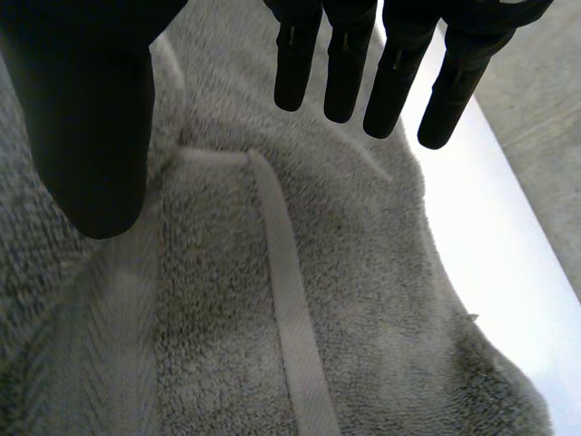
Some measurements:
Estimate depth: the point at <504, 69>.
~22 in.
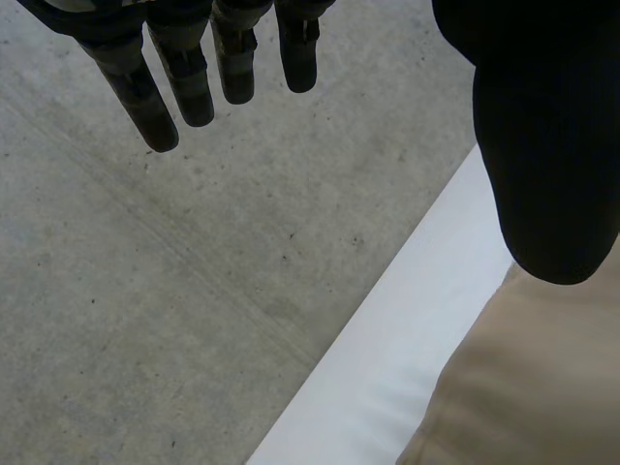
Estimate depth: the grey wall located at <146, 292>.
~22 in.
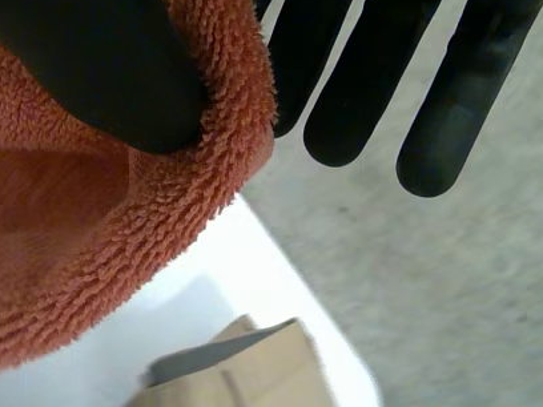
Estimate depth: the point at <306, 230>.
~28 in.
